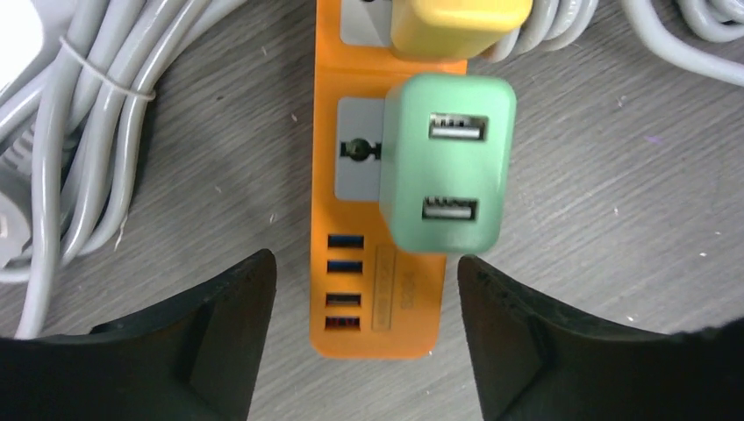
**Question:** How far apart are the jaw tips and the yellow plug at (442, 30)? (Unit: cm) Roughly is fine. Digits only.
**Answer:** 9

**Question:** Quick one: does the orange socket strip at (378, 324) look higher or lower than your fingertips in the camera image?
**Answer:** lower

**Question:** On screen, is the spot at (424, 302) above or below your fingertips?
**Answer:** below

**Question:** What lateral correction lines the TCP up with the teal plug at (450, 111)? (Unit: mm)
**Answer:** right 19

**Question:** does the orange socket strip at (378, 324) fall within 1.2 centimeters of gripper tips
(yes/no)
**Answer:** no

